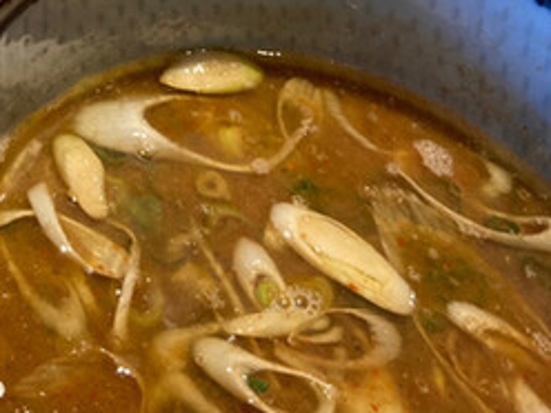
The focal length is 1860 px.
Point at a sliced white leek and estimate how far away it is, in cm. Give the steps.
Location: (341, 256)
Edge pixels: (272, 209), (412, 305)
Apparent size = √((412 − 272)² + (305 − 209)²) = 170 px
Physical size ≈ 3.1 cm
Depth = focal length × physical size / apparent size = 1860 × 3.1 / 170 = 33.9 cm
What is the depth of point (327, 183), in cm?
34.8
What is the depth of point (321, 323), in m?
0.329
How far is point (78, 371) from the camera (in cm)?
31.8
